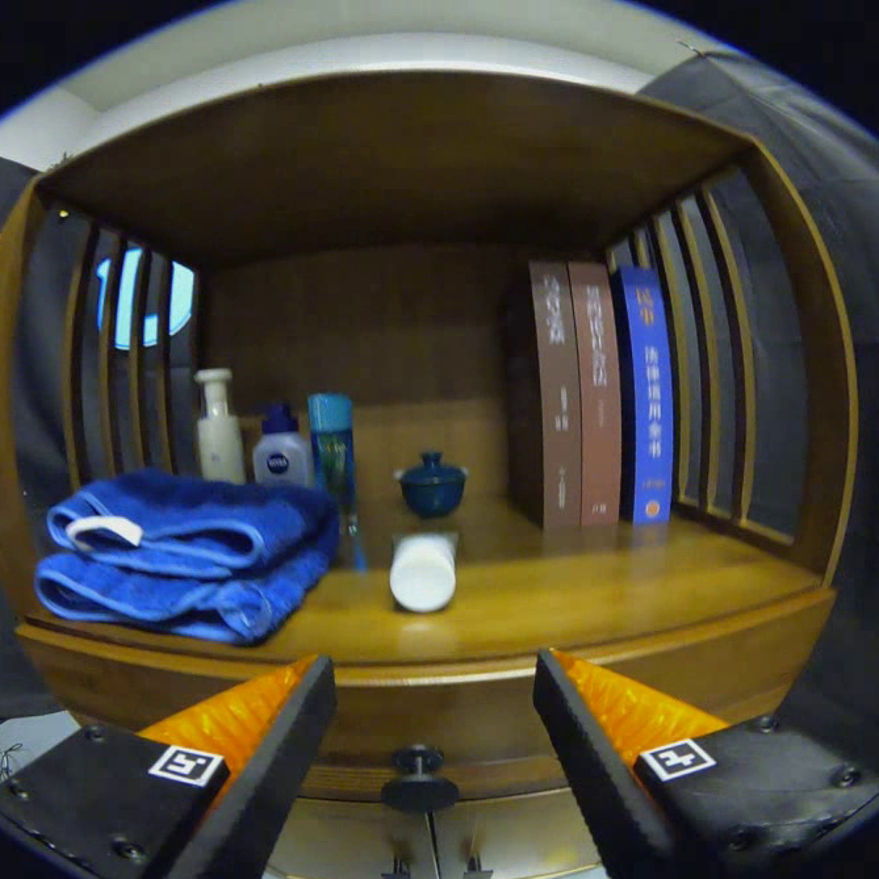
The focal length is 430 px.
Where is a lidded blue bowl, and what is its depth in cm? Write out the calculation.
Position in the image: (432, 488)
Opposite edges: (407, 509), (458, 466)
Size in the image = sqrt((458 - 407)^2 + (509 - 466)^2) = 67 px
True size ≈ 6.7 cm
Depth = focal length * true size / size in the image = 430 * 6.7 / 67 = 43.0 cm
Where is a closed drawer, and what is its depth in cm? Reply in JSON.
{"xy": [451, 735], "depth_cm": 16.5}
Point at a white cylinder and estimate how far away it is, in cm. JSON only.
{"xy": [423, 572], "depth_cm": 22.6}
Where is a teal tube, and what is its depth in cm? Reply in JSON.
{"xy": [333, 440], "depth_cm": 37.3}
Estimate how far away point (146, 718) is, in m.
0.164
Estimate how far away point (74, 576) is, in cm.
18.0
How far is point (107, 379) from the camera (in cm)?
28.6
